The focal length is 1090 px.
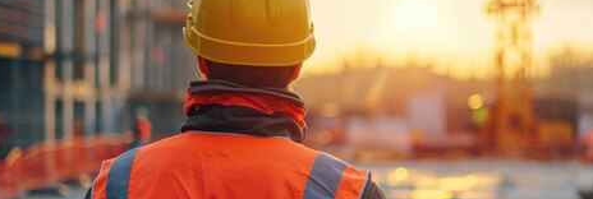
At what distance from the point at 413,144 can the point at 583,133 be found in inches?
484

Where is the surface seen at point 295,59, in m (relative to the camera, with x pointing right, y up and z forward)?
(0.00, 0.09, 2.41)

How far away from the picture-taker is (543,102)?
229 feet

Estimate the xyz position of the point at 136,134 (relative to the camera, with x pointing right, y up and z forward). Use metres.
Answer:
(-3.67, -0.81, 25.14)

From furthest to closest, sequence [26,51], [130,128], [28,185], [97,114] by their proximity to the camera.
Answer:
[130,128]
[97,114]
[26,51]
[28,185]

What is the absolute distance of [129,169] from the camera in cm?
232

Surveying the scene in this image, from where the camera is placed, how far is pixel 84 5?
125 feet

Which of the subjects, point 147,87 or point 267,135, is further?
point 147,87

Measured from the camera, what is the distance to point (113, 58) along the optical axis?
4484 cm

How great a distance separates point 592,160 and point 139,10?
836 inches

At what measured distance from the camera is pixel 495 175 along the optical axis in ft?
120

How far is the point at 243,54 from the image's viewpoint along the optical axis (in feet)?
7.74

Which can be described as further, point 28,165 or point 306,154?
point 28,165

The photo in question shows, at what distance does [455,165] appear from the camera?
147ft

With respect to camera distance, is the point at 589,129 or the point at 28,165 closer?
the point at 28,165

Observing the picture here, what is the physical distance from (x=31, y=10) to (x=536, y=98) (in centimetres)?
4565

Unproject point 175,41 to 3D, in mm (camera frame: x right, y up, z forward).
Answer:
(-7049, 3396, 63994)

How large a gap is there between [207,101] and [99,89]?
39186 millimetres

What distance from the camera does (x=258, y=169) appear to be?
2.24 m

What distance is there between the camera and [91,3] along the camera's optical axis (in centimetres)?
3880

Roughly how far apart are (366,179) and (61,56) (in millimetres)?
31252

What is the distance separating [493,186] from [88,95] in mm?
15524

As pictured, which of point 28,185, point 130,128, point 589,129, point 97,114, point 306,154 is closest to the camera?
point 306,154
